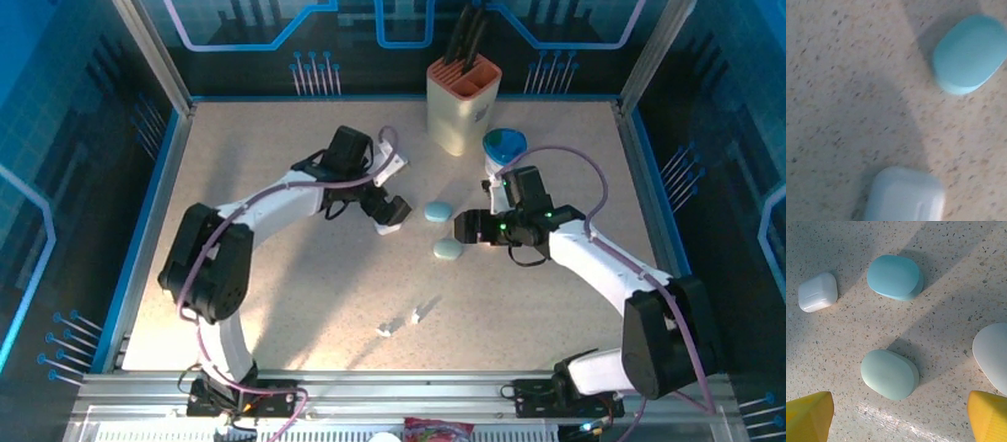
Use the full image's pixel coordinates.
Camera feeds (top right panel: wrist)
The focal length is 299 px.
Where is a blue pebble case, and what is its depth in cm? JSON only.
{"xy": [971, 53], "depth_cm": 19.4}
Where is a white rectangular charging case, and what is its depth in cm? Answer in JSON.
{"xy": [902, 215], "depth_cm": 16.7}
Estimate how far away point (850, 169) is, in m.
0.19
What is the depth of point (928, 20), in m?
0.23
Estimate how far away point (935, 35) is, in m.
0.23
